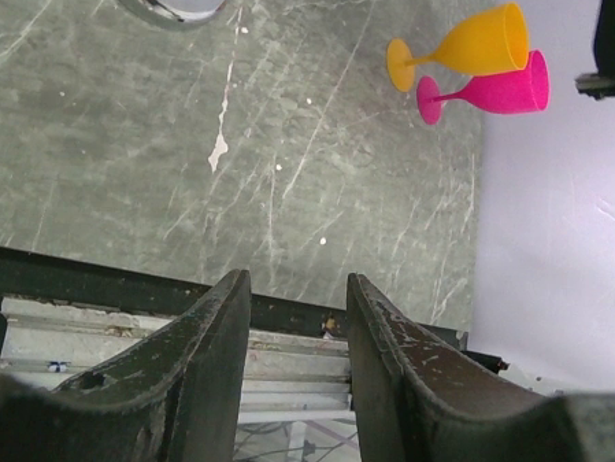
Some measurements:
Tell me whether the surface at 389,100 is closer to the camera than the surface at 474,318.
1) Yes
2) No
Answer: 1) Yes
For the surface at 378,251 and the surface at 163,66, how much farther from the camera is the first?
1) 25.0 cm
2) 47.7 cm
3) 13.1 cm
Answer: 1) 25.0 cm
How much farther from the viewer is the surface at 512,248 than the surface at 195,92?
1) 85.4 cm
2) 45.9 cm
Answer: 2) 45.9 cm
Compute the norm of the vector from the surface at 378,251 to the surface at 195,92.
1) 69.9 cm
2) 33.4 cm
Answer: 2) 33.4 cm
Could you estimate how far the surface at 429,355 is from the camera?
1) 4.1 cm
2) 8.8 cm
Answer: 2) 8.8 cm
How far are the surface at 474,318 and the surface at 512,248 from each other?
1) 8.4 cm
2) 14.0 cm
Answer: 2) 14.0 cm
